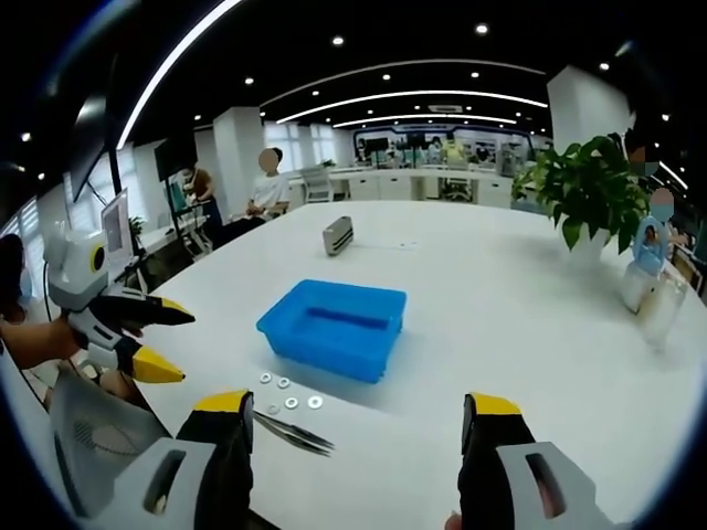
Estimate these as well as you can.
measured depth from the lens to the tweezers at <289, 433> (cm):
19.7
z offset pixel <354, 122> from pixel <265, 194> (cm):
256.7
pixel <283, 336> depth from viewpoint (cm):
26.4
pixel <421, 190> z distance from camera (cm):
285.8
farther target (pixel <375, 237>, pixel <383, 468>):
pixel <375, 237>
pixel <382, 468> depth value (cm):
15.9
